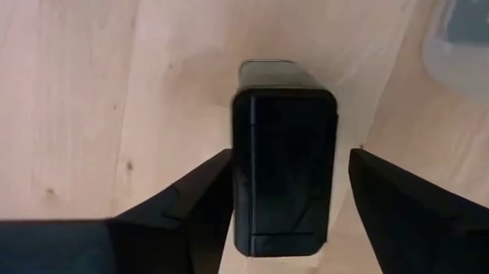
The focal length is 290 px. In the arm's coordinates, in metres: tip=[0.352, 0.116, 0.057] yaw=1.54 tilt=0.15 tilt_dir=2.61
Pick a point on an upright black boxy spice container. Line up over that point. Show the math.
Upright black boxy spice container: at (283, 166)
Going straight down, the gripper lands at: (292, 166)
Error right in the picture ≈ -0.005 m
Error up in the picture ≈ 0.009 m
Picture right, in the arm's axes = (cos(yaw), sin(yaw)) = (cos(1.54), sin(1.54)) = (0.031, 1.000)
Picture up, in the arm's axes = (-sin(yaw), cos(yaw)) = (-1.000, 0.031)
Move = error right × picture right + error up × picture up = -0.005 × (0.031, 1.000) + 0.009 × (-1.000, 0.031) = (-0.009, -0.005) m
Target = tip + move = (0.352, 0.116) + (-0.009, -0.005) = (0.343, 0.111) m
Distance to move = √((-0.009)² + (-0.005)²) = 0.010 m
Lined up before the move (within 0.02 m)? 0.010 < 0.02, so yes
